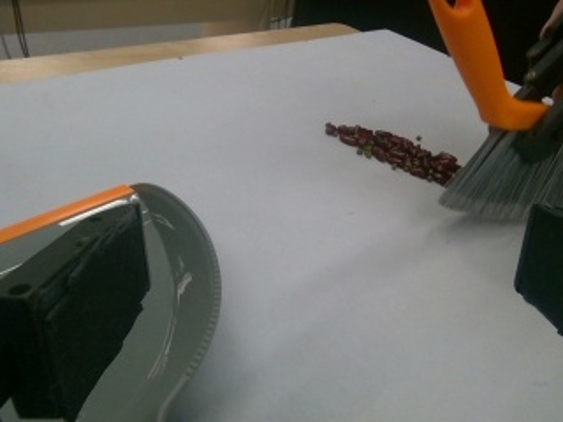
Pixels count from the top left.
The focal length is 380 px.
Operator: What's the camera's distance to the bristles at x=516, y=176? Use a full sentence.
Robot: The estimated depth of the bristles at x=516, y=176 from the camera is 0.246 m.
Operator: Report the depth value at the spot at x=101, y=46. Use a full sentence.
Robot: In camera coordinates, the spot at x=101, y=46 has a depth of 1.435 m.
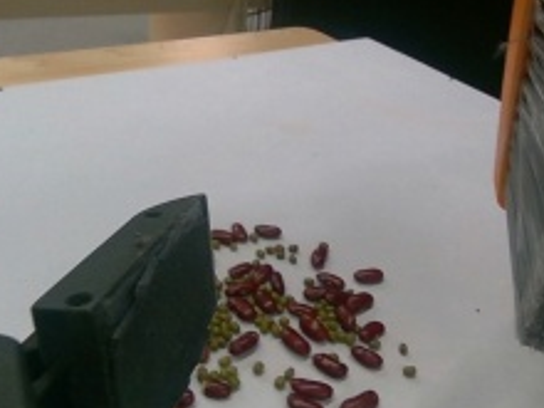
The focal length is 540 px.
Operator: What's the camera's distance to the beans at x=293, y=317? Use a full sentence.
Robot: The estimated depth of the beans at x=293, y=317 from the camera is 0.253 m.
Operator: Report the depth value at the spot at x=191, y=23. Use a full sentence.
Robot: In camera coordinates, the spot at x=191, y=23 has a depth of 1.771 m.
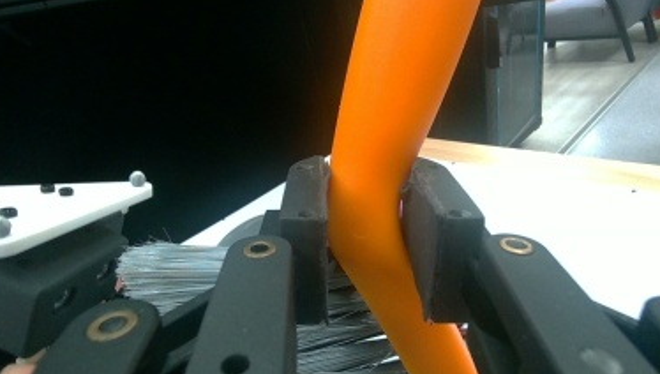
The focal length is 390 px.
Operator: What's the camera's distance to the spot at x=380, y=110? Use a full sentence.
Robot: The estimated depth of the spot at x=380, y=110 from the camera is 0.082 m.
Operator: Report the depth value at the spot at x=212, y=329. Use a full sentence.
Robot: In camera coordinates, the spot at x=212, y=329 has a depth of 0.054 m.
